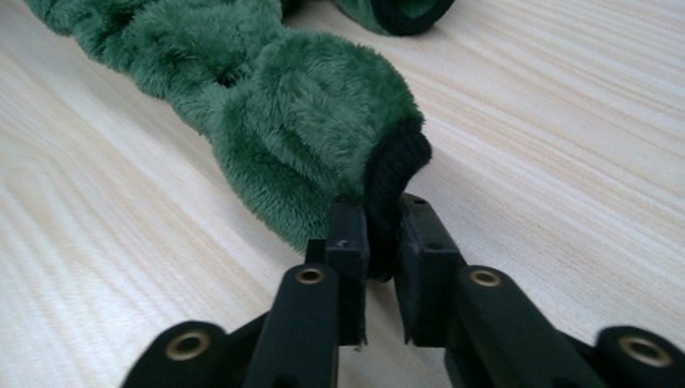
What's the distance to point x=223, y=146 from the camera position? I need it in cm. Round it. 10 centimeters
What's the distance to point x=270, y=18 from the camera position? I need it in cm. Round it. 12 centimeters
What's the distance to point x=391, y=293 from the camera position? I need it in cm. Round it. 12 centimeters
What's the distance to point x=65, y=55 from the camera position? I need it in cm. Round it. 18 centimeters
